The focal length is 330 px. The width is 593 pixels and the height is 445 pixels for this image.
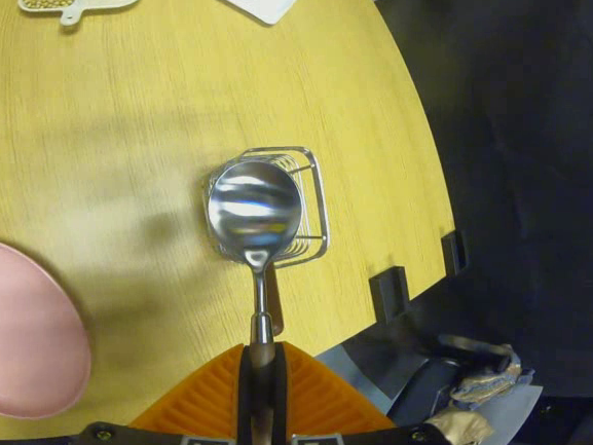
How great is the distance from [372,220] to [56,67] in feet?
1.482

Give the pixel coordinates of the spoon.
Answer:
(255, 219)

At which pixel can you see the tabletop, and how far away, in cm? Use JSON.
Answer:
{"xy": [96, 133], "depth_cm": 26.9}

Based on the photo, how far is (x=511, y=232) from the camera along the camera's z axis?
76.1cm

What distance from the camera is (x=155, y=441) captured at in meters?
0.061

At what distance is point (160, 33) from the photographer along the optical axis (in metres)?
0.304

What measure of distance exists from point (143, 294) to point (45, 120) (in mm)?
220

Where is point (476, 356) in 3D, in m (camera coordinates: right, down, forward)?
(0.717, 0.606, 1.057)

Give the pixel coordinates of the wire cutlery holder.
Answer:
(312, 189)

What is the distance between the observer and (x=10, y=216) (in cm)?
21.5

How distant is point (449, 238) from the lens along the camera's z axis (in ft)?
1.735

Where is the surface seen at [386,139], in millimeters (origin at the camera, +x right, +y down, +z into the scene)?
(142, -145, 485)

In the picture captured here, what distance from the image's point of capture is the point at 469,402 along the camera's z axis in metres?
0.939

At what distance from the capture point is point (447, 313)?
1.089m

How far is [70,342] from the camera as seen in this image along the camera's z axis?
22.6cm

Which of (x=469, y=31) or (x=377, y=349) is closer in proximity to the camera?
(x=469, y=31)

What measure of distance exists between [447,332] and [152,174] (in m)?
1.248

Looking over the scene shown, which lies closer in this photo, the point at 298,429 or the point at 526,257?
the point at 298,429

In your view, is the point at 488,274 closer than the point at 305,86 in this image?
No

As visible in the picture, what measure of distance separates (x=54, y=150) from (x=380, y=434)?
0.338 meters
